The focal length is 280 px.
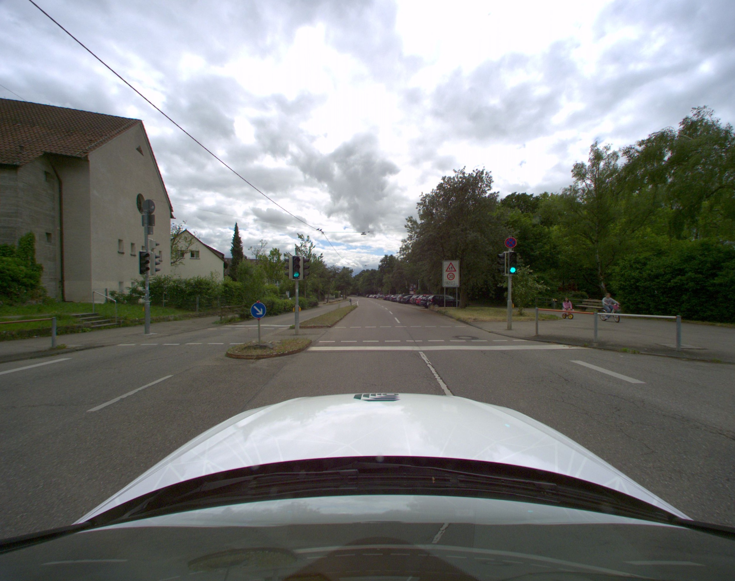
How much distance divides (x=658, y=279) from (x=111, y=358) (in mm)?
22080

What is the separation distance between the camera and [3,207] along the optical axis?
1300cm

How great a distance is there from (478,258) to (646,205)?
1891 centimetres

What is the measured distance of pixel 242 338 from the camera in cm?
1020

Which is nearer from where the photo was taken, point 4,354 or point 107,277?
point 4,354

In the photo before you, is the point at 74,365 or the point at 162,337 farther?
the point at 162,337

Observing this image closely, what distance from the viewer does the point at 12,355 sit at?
697cm

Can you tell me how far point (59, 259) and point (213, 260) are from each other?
3060cm

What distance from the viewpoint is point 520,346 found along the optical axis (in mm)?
7803

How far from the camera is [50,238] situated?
15.1m

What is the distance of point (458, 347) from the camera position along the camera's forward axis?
764 cm

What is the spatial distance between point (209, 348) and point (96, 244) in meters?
15.0

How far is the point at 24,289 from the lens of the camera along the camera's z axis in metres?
11.8

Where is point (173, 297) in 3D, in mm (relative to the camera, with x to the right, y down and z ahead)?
(-12484, 515, 17278)

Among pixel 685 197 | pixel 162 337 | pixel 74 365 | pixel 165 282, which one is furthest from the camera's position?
pixel 165 282

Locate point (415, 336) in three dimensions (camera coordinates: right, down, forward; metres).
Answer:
(1.54, 1.66, 9.80)

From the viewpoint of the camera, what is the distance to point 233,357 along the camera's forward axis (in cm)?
667

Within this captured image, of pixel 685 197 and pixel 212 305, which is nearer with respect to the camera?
pixel 685 197

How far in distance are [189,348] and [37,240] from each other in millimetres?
13906

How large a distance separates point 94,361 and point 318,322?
8.13 meters

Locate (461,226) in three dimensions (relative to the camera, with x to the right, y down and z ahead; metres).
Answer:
(6.06, -4.20, 18.71)

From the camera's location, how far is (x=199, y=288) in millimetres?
17765

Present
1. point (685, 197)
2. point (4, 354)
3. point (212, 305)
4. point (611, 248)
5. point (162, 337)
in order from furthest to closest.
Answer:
1. point (611, 248)
2. point (212, 305)
3. point (685, 197)
4. point (162, 337)
5. point (4, 354)
